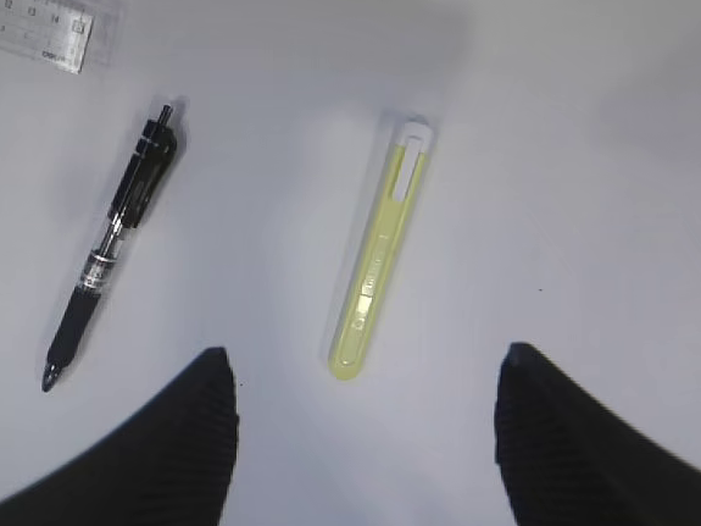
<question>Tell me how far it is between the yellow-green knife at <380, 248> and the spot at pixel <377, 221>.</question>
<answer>1.3 centimeters</answer>
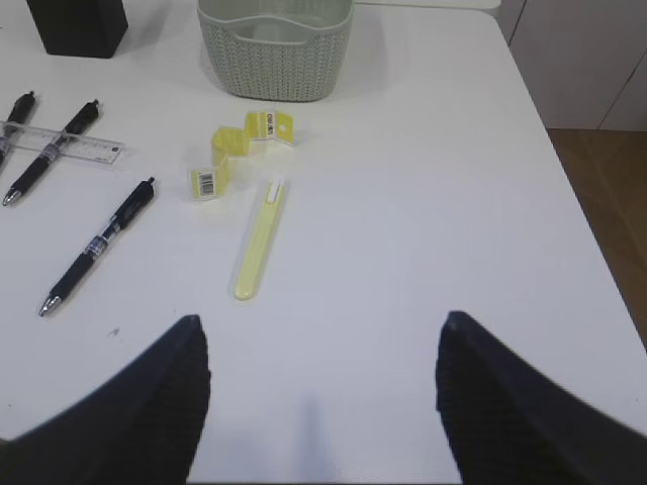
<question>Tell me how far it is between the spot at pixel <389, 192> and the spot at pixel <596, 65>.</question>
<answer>140.4 centimeters</answer>
